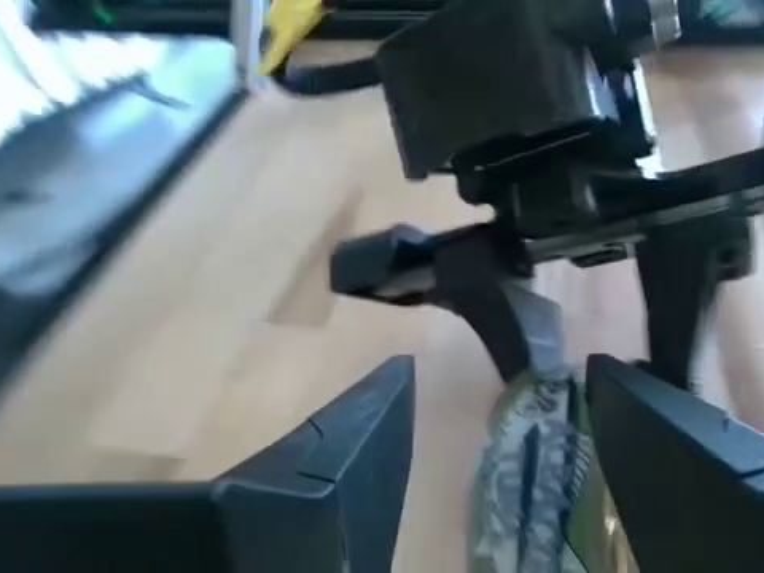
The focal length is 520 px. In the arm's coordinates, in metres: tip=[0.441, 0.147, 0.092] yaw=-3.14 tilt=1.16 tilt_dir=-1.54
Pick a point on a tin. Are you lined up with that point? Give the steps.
Tin: at (532, 454)
Spot straight below the gripper: (508, 428)
Error right in the picture: about 0.005 m
Error up in the picture: about -0.008 m
Picture right, in the arm's axes = (cos(yaw), sin(yaw)) = (cos(-3.14), sin(-3.14)) = (-1.000, -0.002)
Picture up, in the arm's axes = (-sin(yaw), cos(yaw)) = (0.002, -1.000)
Move = error right * picture right + error up * picture up = 0.005 * (-1.000, -0.002) + (-0.008) * (0.002, -1.000) = (-0.005, 0.008) m
New position = tip + move = (0.441, 0.147) + (-0.005, 0.008) = (0.436, 0.155) m
Distance to move = sqrt((-0.005)^2 + 0.008^2) = 0.009 m
Lined up (within 0.02 m)? 0.009 < 0.02, so yes
